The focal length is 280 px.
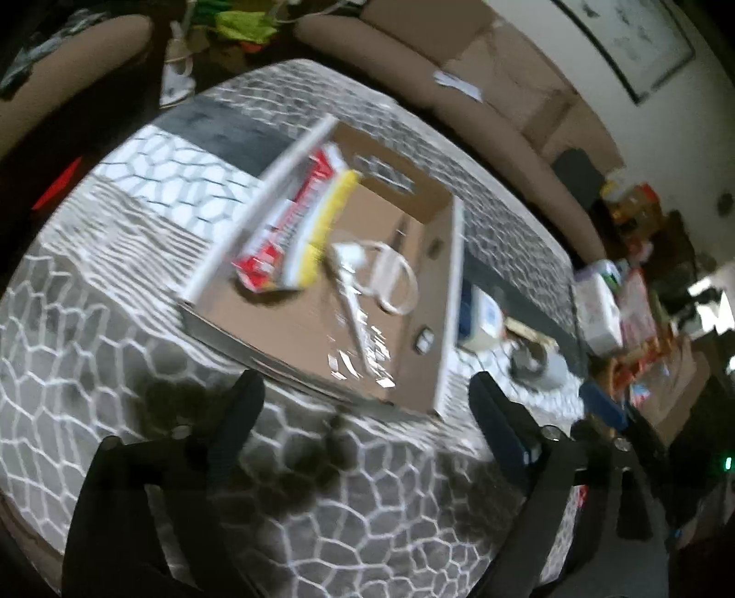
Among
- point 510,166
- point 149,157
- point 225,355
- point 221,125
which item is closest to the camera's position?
point 225,355

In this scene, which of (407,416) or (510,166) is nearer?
(407,416)

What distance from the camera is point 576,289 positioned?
562 millimetres

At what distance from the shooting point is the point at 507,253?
0.46 meters

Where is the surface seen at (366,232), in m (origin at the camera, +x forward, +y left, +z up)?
(0.298, -0.001, 0.069)

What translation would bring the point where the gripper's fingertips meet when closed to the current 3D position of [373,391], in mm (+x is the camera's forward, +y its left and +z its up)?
(98, -7, -45)

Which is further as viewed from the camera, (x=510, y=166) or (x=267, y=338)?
(x=510, y=166)

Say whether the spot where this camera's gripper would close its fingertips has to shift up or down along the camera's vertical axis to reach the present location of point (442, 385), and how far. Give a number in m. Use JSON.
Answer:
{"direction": "down", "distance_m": 0.027}

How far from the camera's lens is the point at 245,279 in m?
0.20

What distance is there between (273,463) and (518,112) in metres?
1.65

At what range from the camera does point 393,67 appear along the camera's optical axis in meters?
0.77

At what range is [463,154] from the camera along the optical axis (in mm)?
547

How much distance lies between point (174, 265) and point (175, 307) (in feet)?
0.12

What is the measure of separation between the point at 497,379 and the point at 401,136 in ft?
1.36

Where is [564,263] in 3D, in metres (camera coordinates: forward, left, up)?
(0.629, -0.541, 0.090)

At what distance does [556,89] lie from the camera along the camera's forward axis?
3.109 ft

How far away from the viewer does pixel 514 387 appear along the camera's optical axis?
1.073 ft

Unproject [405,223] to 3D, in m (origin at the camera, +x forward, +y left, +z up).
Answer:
(0.334, -0.049, 0.088)

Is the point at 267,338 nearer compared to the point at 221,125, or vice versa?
the point at 267,338

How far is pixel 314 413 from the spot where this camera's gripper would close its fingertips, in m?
0.10

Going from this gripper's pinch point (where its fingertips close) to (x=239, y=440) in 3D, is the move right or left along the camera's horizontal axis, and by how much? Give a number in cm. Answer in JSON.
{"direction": "left", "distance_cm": 4.2}

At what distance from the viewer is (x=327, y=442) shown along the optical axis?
19.5cm

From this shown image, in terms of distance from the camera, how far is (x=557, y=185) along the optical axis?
1.08 metres

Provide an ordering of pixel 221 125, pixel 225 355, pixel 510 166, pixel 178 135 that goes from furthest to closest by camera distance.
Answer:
pixel 510 166
pixel 221 125
pixel 178 135
pixel 225 355

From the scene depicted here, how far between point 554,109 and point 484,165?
2.484 ft

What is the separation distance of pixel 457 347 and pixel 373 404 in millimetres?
161

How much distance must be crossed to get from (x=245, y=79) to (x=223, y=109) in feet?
0.37
